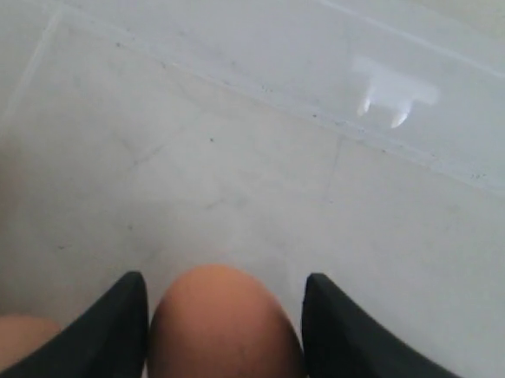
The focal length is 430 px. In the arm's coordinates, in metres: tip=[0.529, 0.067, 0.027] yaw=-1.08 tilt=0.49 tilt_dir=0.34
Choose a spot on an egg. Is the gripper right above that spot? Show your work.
Egg: pixel (225, 342)
Going straight down, the gripper lands at: (224, 304)
Error right in the picture: about -0.001 m
Error up in the picture: about -0.006 m
Picture right, in the arm's axes = (cos(yaw), sin(yaw)) = (cos(-1.08), sin(-1.08)) = (0.471, -0.882)
Picture up, in the arm's axes = (-sin(yaw), cos(yaw)) = (0.882, 0.471)
Move = error right * picture right + error up * picture up = -0.001 * (0.471, -0.882) + (-0.006) * (0.882, 0.471) = (-0.006, -0.002) m
New position = tip + move = (0.529, 0.067) + (-0.006, -0.002) = (0.523, 0.065) m
Length of the move = sqrt((-0.006)^2 + (-0.002)^2) = 0.006 m
Lined up (within 0.02 m)? 0.006 < 0.02, so yes
